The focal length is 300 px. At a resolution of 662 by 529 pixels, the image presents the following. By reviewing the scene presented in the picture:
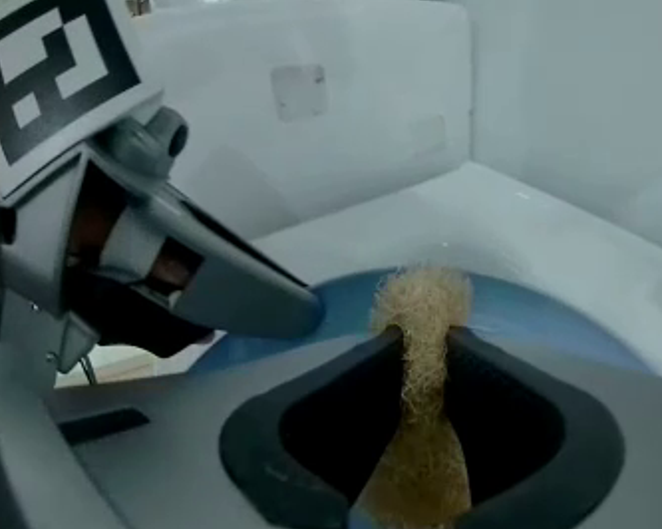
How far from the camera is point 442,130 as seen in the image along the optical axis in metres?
0.371

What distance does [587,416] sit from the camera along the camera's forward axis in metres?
0.048

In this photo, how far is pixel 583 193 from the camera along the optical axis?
25.9cm

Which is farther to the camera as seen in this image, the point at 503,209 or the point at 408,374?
the point at 503,209

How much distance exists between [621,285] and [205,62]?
434mm

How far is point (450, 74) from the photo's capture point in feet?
1.064

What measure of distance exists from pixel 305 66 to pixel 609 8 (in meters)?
0.329

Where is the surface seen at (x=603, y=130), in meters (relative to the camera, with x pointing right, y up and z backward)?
(0.279, 0.127, -0.204)

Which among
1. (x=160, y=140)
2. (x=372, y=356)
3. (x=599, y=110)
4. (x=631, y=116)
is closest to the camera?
(x=372, y=356)

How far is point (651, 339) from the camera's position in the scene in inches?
5.69

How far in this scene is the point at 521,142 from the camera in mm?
312

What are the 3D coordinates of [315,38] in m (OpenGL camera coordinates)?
(-0.031, 0.232, -0.266)

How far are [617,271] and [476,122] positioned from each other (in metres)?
0.293

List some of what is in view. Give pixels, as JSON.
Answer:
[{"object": "plate", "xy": [557, 315]}]

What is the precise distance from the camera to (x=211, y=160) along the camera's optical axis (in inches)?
12.20

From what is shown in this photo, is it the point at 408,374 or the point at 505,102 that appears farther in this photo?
the point at 505,102

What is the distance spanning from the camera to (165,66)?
0.247 m

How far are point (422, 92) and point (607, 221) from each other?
285mm
